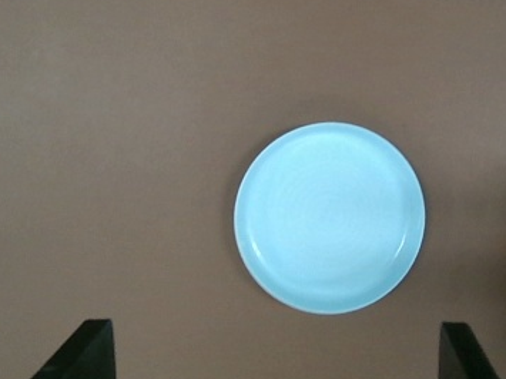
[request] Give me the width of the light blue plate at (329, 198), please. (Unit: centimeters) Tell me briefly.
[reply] Maybe 18.5 cm.
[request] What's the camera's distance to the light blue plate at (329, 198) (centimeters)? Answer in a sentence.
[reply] The camera is 55.0 cm from the light blue plate at (329, 198).
